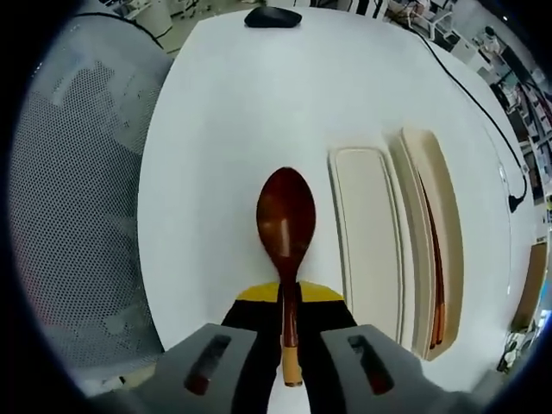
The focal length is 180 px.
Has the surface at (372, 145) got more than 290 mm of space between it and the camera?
No
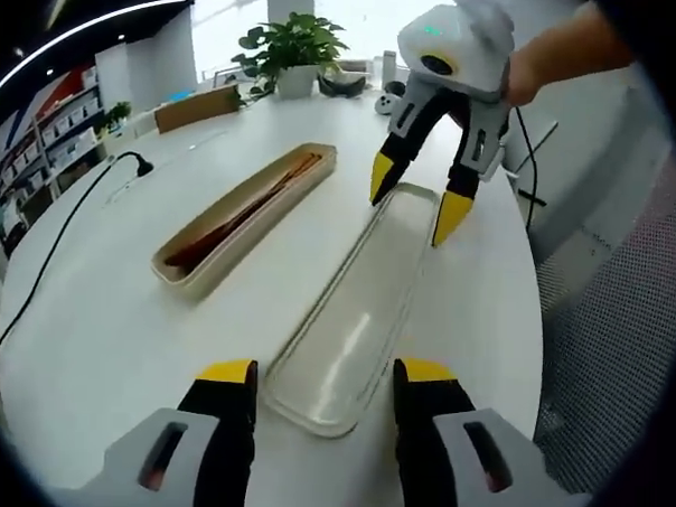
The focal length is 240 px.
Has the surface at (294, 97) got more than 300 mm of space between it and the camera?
Yes
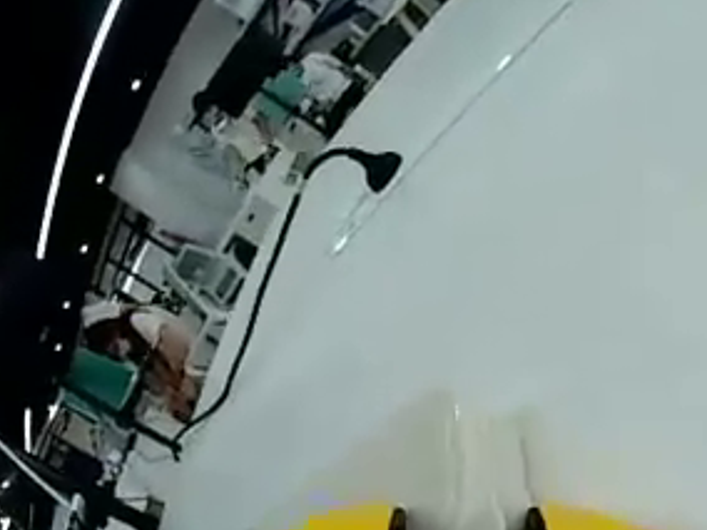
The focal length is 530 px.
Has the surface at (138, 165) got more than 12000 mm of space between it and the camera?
No
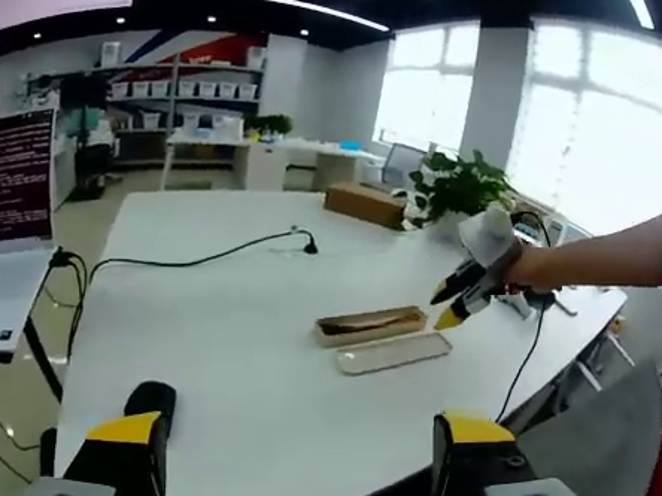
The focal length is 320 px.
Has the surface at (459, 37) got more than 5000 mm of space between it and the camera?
No
